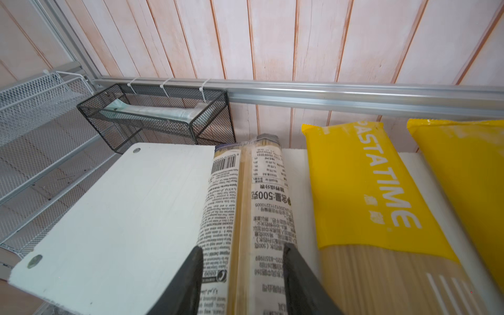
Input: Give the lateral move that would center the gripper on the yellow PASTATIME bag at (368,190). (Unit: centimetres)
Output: right by 10.7 cm
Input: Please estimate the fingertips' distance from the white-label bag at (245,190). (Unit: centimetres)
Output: approx. 7.3 cm
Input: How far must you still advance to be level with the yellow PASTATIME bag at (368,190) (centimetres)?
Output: approx. 5.3 cm
